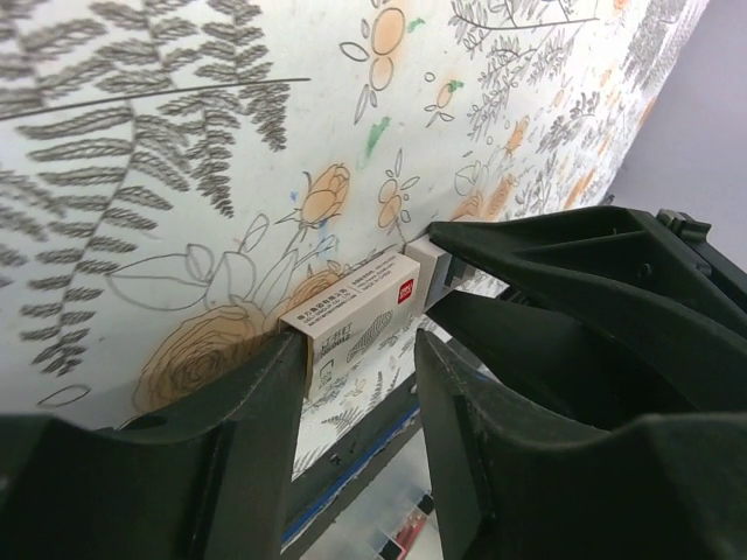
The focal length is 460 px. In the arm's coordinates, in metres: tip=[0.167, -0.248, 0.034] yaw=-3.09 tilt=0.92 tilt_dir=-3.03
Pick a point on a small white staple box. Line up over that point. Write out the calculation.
Small white staple box: pixel (346, 320)
Where the gripper would land: (343, 328)
Offset right in the image ≈ 0.001 m
Offset up in the image ≈ 0.003 m
Image right, in the arm's axes = (cos(yaw), sin(yaw)) = (cos(-3.09), sin(-3.09)) = (-0.999, -0.052)
Image up, in the arm's axes = (-sin(yaw), cos(yaw)) = (0.052, -0.999)
Move = offset right × image right + offset up × image up = 0.001 × (-0.999, -0.052) + 0.003 × (0.052, -0.999) = (-0.001, -0.003) m
Goal = tip + move = (0.167, -0.248) + (-0.001, -0.003) = (0.166, -0.251) m
Distance to move = √((-0.001)² + (-0.003)²) = 0.003 m
Lined up to begin with (within 0.02 m)? 0.003 < 0.02, so yes
